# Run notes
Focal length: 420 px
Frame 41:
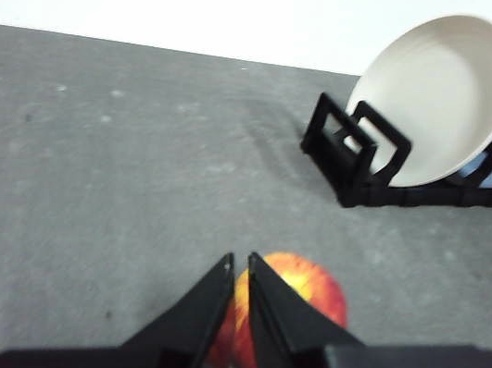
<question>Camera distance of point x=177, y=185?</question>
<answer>Around 40.8 cm.</answer>
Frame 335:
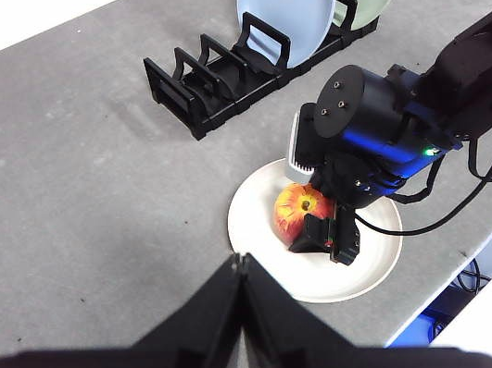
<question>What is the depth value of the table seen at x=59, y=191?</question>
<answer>Around 56.4 cm.</answer>
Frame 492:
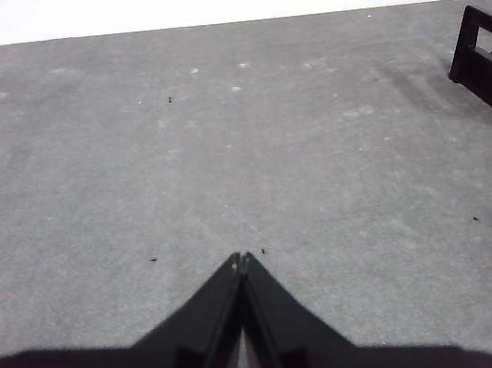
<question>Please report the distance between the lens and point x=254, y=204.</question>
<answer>Around 31.8 cm.</answer>
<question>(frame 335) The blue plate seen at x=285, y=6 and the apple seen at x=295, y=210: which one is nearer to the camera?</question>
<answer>The apple.</answer>
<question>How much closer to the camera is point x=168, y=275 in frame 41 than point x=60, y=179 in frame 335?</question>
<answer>26.1 cm.</answer>
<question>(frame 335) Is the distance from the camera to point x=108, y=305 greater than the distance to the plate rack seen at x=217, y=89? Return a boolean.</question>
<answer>False</answer>
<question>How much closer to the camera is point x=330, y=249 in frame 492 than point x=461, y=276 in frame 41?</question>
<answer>12.6 cm.</answer>
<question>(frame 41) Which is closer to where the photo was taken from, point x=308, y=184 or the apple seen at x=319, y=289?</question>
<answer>The apple seen at x=319, y=289.</answer>
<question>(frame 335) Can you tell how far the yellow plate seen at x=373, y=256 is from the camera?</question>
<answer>Around 48.1 cm.</answer>
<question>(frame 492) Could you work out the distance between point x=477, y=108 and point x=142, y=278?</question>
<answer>Around 35.0 cm.</answer>
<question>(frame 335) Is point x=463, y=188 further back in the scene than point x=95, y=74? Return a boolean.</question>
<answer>False</answer>
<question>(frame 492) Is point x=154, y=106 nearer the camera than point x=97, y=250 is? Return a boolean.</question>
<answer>False</answer>
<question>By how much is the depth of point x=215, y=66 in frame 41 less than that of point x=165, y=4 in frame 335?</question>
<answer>12.7 cm.</answer>
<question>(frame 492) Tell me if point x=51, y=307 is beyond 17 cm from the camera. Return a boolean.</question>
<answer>True</answer>
